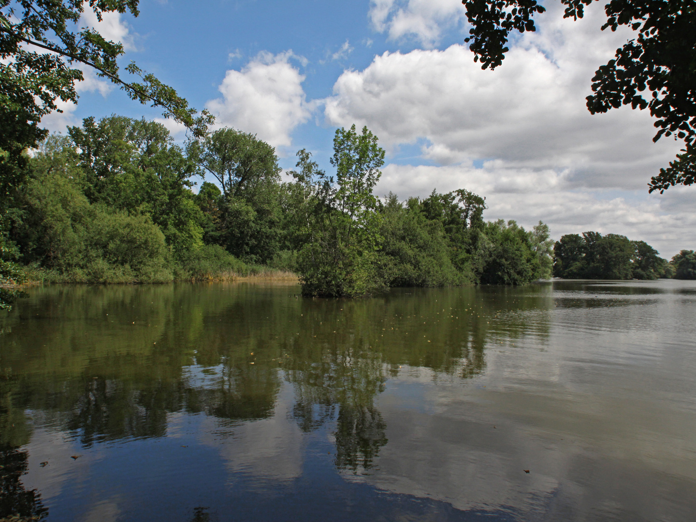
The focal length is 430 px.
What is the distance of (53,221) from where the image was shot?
32603 mm

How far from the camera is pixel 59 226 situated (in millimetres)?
32762

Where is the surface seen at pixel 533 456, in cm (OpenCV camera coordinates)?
(188, 199, 441)

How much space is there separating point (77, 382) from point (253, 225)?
4899cm

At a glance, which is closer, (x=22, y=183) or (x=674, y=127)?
(x=674, y=127)

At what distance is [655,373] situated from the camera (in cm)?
825

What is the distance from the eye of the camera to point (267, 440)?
4680mm

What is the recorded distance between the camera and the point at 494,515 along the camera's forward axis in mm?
3349

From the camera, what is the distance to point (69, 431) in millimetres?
4819

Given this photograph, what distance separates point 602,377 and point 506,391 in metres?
2.40

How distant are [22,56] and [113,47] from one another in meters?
2.24

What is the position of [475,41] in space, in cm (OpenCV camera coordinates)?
(132, -227, 448)

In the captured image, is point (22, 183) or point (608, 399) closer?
point (608, 399)

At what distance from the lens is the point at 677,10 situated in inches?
142

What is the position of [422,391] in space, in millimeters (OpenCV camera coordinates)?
(1118, 1975, 6535)

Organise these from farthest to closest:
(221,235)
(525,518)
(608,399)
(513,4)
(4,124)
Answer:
(221,235)
(4,124)
(608,399)
(513,4)
(525,518)

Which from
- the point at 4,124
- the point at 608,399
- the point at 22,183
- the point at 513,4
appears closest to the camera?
the point at 513,4

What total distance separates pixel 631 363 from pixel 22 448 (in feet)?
34.1

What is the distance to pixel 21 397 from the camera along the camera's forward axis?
5993 millimetres

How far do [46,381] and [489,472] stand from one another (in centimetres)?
671

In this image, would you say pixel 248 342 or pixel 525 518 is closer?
pixel 525 518

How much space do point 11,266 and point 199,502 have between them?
934 cm

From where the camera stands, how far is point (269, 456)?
4.28 metres
